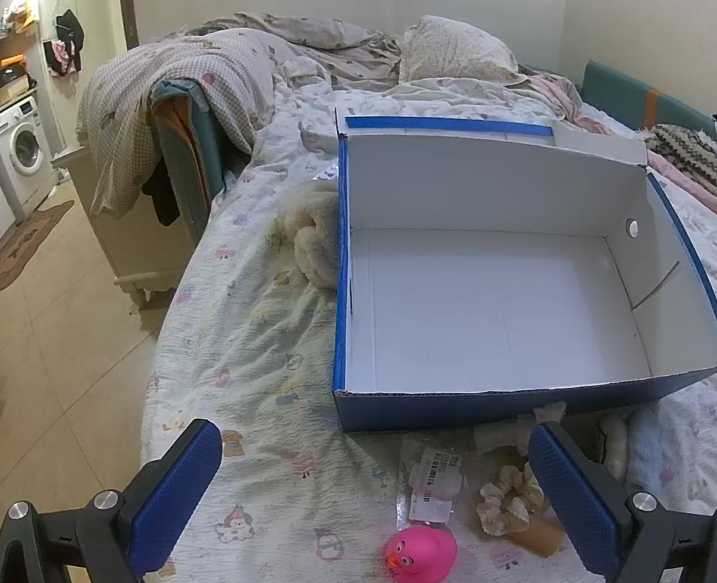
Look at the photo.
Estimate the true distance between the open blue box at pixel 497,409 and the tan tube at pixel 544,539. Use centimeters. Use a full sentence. The direct distance between the open blue box at pixel 497,409 and the tan tube at pixel 544,539 works out to 11.5 cm.
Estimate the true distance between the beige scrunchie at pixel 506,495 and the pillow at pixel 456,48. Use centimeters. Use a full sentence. The direct distance between the beige scrunchie at pixel 506,495 and the pillow at pixel 456,48 works out to 130.2 cm.
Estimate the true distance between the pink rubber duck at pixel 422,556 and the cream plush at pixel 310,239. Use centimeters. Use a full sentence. The direct distance between the pink rubber duck at pixel 422,556 and the cream plush at pixel 310,239 works out to 30.3 cm.
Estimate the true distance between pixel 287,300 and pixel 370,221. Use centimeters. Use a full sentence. The direct distance between pixel 287,300 and pixel 370,221 works out to 12.4 cm.
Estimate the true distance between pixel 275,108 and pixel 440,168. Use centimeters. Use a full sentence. The direct distance between pixel 275,108 and pixel 440,168 works out to 65.8 cm.
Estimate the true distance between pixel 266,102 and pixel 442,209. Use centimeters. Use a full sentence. The direct distance between pixel 266,102 and pixel 442,209 works out to 57.4 cm.
